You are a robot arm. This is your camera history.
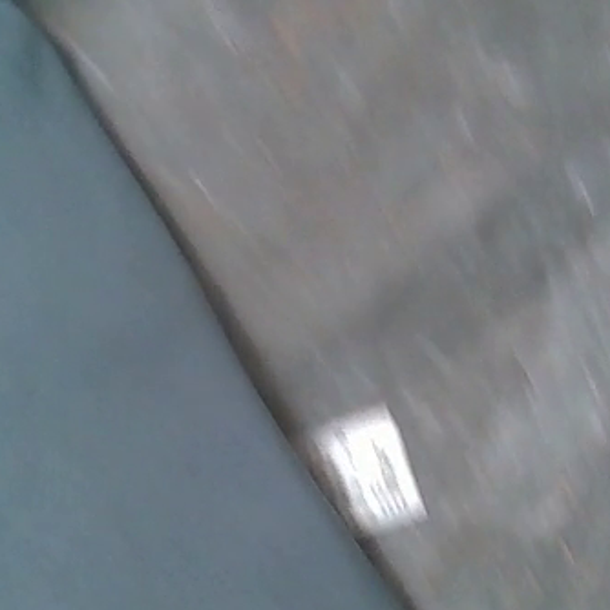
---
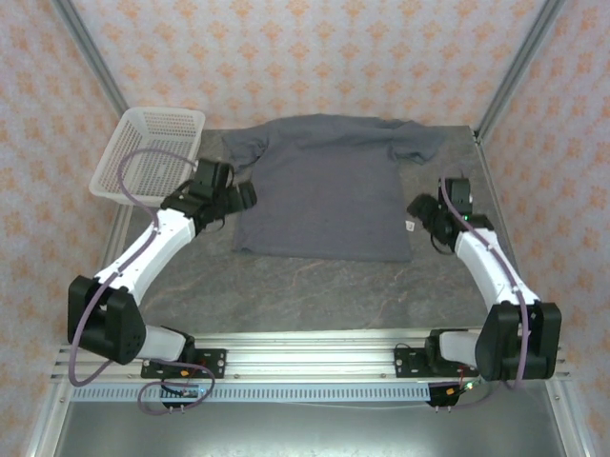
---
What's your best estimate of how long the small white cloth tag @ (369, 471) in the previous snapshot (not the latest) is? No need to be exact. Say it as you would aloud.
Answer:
Four centimetres
